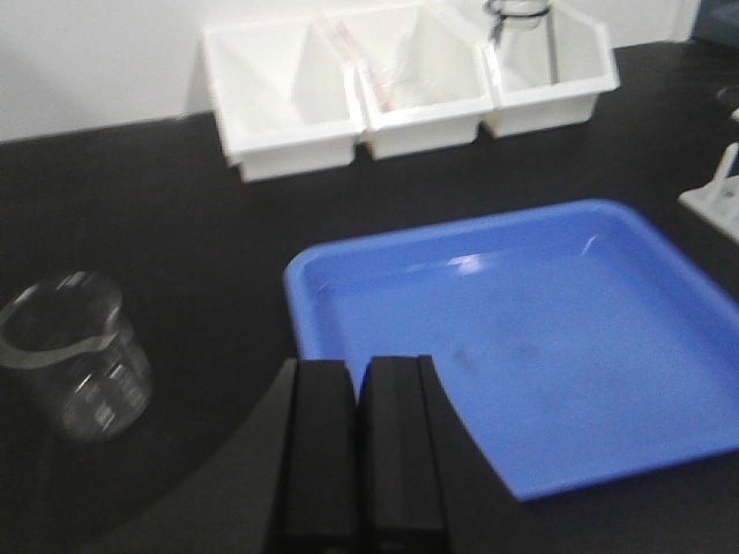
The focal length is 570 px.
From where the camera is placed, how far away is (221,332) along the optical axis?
484 mm

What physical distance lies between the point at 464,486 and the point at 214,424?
1.210 ft

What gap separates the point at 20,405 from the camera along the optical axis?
43.7 cm

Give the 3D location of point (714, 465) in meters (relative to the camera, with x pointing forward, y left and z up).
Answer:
(0.369, -0.230, -0.136)

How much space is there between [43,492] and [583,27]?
73.2 centimetres

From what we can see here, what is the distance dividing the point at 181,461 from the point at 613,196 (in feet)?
1.613

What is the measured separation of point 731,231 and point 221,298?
0.487 metres

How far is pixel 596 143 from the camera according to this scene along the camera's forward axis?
0.697m

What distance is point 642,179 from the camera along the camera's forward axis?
2.068 feet

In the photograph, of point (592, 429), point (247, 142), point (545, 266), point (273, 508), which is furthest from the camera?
point (247, 142)

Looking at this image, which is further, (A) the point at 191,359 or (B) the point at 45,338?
(A) the point at 191,359

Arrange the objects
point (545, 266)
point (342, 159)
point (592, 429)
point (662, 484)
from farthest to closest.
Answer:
point (342, 159)
point (545, 266)
point (592, 429)
point (662, 484)

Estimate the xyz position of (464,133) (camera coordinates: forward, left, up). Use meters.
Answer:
(0.694, -0.133, 0.147)

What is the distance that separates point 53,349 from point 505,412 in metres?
0.319

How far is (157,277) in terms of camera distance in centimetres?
54.4

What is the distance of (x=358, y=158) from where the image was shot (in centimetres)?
69.3

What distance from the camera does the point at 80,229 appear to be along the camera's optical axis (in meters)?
0.613

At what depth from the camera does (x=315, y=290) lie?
508 millimetres

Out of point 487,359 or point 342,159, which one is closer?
point 487,359

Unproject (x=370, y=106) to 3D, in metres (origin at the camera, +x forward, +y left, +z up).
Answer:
(0.636, -0.016, 0.165)

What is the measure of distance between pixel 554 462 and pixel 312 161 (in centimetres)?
42.1

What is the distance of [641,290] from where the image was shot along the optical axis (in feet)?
1.629

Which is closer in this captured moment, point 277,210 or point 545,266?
point 545,266
